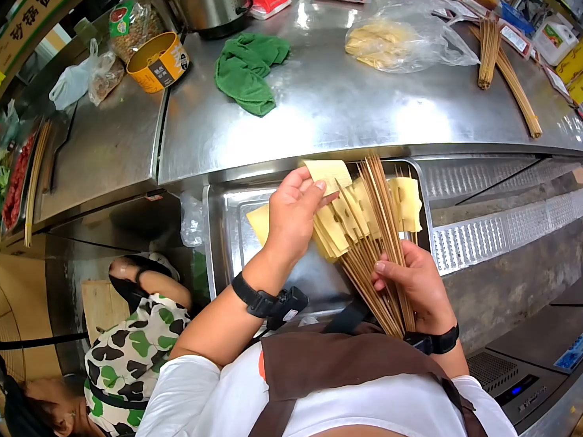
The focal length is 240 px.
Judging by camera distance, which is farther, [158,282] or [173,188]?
[158,282]

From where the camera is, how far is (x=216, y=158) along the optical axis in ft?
1.152

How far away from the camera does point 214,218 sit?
39.8 centimetres

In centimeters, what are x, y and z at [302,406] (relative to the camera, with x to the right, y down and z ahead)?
(0.6, 15.9, 15.9)

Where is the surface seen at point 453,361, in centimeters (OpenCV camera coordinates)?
(24.9, 22.3, 26.3)

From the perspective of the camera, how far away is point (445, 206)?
111.0 centimetres

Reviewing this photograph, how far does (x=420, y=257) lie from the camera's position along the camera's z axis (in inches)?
11.64

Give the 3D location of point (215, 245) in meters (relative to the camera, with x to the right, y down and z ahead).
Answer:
(-0.126, 0.044, 0.389)

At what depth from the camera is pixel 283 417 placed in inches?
5.62

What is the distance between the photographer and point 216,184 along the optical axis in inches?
16.13

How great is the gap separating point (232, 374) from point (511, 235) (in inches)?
64.69

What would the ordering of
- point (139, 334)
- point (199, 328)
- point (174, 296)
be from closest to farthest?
point (199, 328)
point (139, 334)
point (174, 296)

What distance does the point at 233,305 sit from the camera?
28.7 cm

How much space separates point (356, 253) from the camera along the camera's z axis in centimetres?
36.1

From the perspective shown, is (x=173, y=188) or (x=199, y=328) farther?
(x=173, y=188)

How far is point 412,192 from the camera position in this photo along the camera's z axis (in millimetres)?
359

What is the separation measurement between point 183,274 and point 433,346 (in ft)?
3.797

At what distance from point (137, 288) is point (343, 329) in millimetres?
526

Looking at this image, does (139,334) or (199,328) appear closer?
(199,328)

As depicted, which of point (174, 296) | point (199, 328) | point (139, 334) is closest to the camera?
point (199, 328)

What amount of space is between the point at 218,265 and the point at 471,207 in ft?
4.360

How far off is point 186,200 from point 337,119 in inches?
12.18

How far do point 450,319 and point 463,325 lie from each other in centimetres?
110.0
